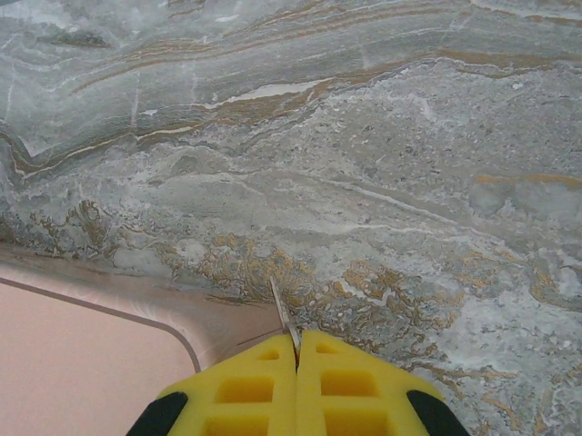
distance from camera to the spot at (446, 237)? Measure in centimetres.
15.3cm
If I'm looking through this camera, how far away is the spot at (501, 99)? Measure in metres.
0.157m
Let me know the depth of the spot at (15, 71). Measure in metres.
0.247m
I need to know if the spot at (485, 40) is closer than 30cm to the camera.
yes
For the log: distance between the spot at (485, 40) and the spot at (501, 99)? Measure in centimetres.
3.1cm
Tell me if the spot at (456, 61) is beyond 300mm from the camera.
no
